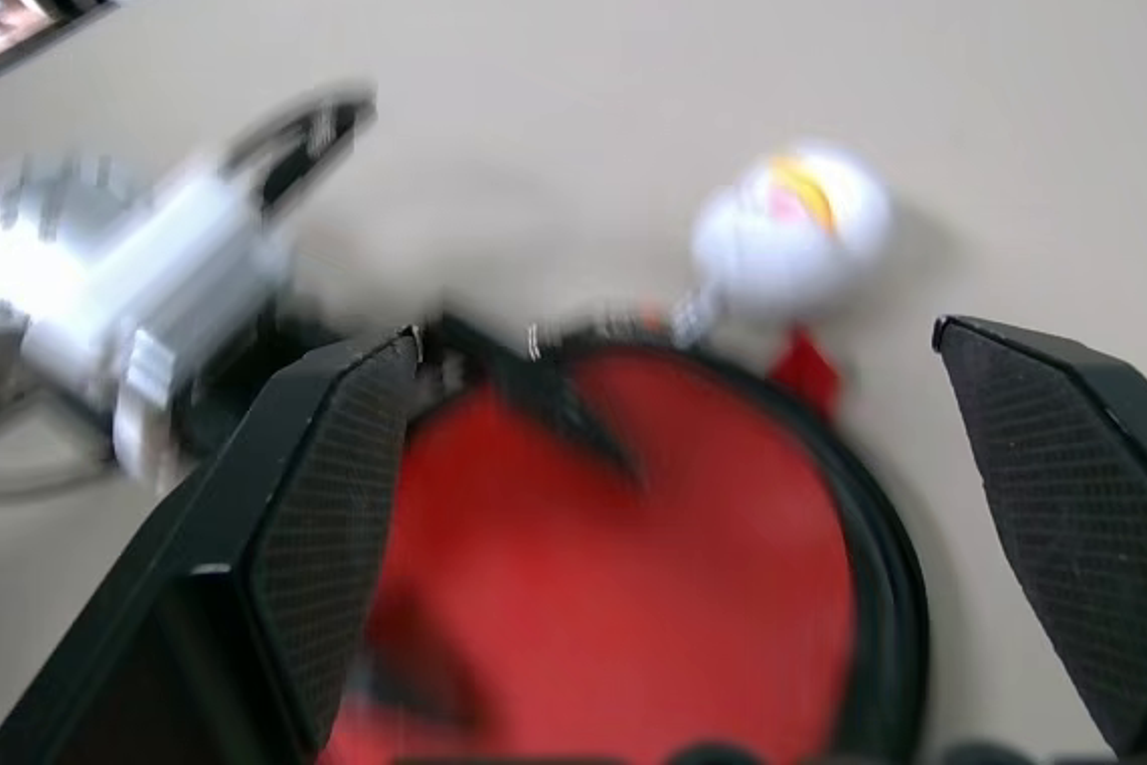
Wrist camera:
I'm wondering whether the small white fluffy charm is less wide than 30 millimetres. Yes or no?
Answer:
No
